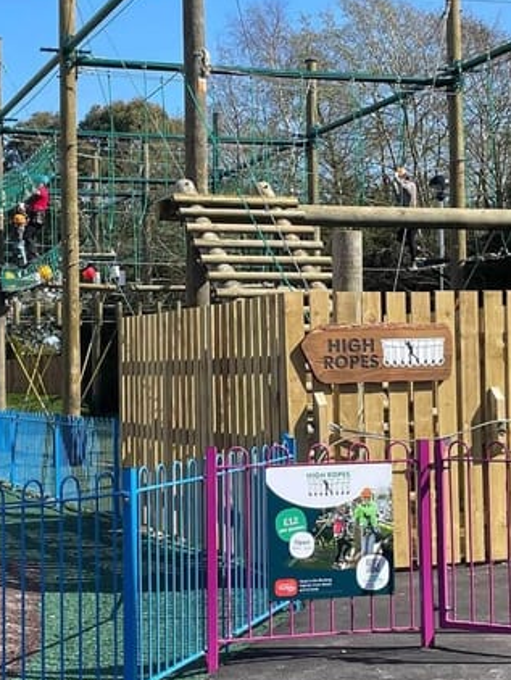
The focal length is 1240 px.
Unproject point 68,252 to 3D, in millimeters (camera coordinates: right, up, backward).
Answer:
(-2885, 1358, -19139)

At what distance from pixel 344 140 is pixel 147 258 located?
691 centimetres

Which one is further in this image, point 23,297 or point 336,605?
point 23,297

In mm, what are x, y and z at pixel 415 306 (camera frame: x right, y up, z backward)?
(1416, 293, -10940)

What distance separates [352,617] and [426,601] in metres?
0.69

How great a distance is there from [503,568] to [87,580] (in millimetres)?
3600

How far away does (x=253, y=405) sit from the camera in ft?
36.8

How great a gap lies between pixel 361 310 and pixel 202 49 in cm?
414

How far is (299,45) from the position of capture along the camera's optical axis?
4075 cm

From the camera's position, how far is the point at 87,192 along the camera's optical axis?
2791 cm

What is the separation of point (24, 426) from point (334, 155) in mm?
16714

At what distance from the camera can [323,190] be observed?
34.2m

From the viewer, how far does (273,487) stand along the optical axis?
7855mm

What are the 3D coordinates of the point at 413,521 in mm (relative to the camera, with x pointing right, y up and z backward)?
(1368, -1569, -10748)

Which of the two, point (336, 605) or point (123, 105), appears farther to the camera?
point (123, 105)

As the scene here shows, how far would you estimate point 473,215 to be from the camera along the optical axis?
52.2 feet

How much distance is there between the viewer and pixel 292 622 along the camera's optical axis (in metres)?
8.15

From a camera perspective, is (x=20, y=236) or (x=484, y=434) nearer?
(x=484, y=434)

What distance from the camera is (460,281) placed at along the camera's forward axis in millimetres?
19057

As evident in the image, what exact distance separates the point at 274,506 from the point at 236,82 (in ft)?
105

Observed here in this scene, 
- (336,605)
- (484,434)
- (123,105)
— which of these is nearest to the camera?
(336,605)

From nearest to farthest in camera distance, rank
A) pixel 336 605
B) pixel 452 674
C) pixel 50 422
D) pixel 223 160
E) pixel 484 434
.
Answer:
1. pixel 452 674
2. pixel 336 605
3. pixel 484 434
4. pixel 50 422
5. pixel 223 160

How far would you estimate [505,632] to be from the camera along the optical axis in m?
7.95
